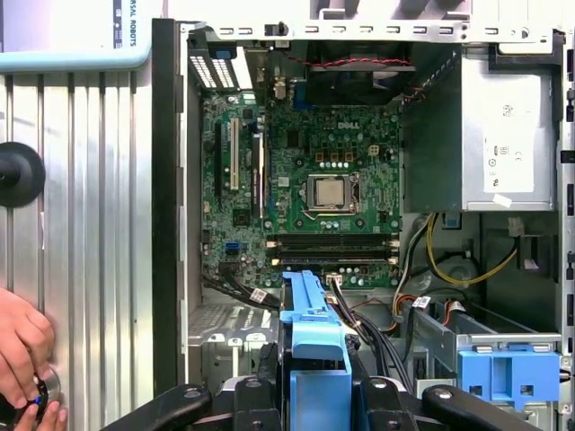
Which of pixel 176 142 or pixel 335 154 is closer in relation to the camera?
pixel 176 142

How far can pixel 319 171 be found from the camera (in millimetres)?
439

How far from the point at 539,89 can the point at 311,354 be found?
12.44 inches

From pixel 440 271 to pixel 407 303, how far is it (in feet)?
0.176

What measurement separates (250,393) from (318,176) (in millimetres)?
352

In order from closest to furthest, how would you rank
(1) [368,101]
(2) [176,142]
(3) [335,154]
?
1. (2) [176,142]
2. (1) [368,101]
3. (3) [335,154]

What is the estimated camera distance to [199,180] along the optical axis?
433 mm

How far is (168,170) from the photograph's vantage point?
282 millimetres

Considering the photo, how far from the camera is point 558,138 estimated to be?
0.299 metres

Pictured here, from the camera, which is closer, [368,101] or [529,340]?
[529,340]

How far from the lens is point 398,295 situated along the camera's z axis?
0.428m

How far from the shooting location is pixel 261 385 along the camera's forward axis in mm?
110

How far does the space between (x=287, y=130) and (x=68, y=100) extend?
11.27 inches

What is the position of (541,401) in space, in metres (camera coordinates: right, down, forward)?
(0.213, 0.151, 0.294)

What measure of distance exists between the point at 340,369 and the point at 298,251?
0.304m

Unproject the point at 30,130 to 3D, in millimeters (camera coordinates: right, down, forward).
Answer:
(-330, -116, 455)

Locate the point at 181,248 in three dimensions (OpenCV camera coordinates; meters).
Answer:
(-0.084, 0.022, 0.288)

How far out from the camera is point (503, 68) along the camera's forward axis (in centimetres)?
29.9

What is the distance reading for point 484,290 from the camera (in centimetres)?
43.6

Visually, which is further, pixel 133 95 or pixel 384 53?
pixel 133 95

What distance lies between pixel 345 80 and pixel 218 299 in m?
0.292

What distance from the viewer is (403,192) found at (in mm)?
449

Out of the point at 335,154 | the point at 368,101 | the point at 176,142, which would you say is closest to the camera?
the point at 176,142
